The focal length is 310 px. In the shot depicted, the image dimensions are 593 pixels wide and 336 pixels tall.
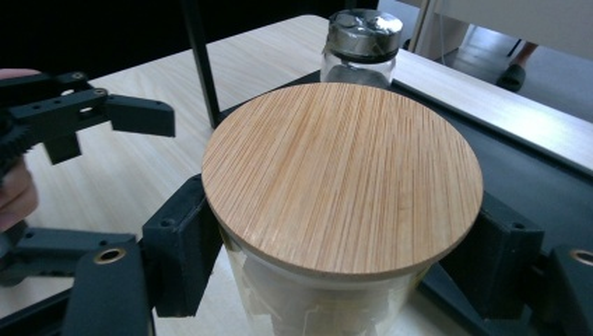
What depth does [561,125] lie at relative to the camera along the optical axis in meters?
0.37

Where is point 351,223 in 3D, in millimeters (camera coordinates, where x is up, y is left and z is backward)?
(-12, -12, -64)

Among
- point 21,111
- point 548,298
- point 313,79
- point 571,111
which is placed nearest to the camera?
point 548,298

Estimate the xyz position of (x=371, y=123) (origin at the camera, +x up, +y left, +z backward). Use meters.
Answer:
(0.013, -0.022, -0.090)

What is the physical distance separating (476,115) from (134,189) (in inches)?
15.95

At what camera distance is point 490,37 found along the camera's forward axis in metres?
2.42

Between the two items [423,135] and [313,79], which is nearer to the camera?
[423,135]

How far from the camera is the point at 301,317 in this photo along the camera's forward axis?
0.243 ft

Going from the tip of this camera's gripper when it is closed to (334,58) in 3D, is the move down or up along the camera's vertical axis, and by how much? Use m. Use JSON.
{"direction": "up", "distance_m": 0.088}

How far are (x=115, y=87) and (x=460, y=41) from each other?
243.6 cm

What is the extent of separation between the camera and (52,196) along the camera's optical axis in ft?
0.93

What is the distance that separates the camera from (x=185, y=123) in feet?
1.21

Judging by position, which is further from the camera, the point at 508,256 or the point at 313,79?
the point at 313,79

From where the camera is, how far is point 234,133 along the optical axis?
0.09m

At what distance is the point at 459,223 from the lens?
0.213ft

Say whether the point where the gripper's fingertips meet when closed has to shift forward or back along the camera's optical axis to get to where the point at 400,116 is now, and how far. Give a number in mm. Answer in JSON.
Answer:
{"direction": "back", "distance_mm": 20}

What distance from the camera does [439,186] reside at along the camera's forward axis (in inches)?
2.85

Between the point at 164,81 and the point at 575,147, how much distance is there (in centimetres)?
52.1

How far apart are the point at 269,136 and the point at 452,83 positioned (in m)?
0.45

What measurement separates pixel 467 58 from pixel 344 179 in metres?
2.53

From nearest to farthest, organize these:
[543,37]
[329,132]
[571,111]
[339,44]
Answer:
[329,132] < [339,44] < [543,37] < [571,111]

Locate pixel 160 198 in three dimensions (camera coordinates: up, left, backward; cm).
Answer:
(-2.8, 13.1, -29.2)

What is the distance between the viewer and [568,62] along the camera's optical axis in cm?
212.5

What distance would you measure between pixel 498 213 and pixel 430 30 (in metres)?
1.99

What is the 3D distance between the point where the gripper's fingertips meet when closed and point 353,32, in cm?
14.5

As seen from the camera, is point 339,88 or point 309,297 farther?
point 339,88

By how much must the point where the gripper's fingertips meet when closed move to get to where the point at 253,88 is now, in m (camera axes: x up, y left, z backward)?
(0.116, 0.067, -0.308)
